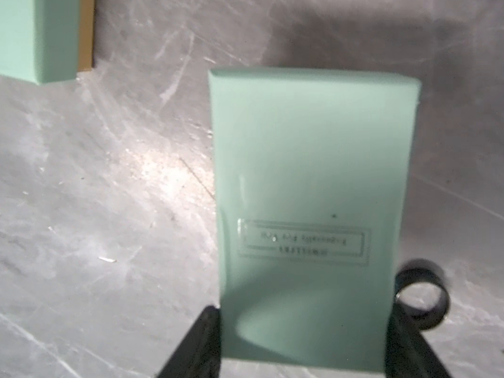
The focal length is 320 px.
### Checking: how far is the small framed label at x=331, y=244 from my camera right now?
It's roughly 81 mm from the lens.

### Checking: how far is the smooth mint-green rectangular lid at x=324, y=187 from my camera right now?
It's roughly 78 mm from the lens.

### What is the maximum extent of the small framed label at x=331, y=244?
33 mm end to end.

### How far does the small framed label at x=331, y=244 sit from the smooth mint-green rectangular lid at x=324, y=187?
My estimate is 15 mm.

